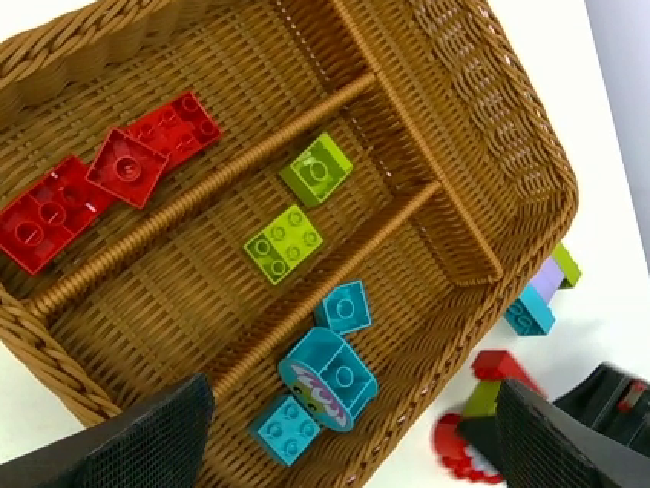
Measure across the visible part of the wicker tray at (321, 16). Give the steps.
Physical size ~ 29.6 cm
Opposite edges: (88, 7), (454, 367)
Apparent size = sqrt((454 - 88)**2 + (367 - 7)**2) = 513 px
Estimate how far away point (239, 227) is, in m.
0.387
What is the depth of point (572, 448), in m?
0.097
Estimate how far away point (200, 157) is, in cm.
37.4
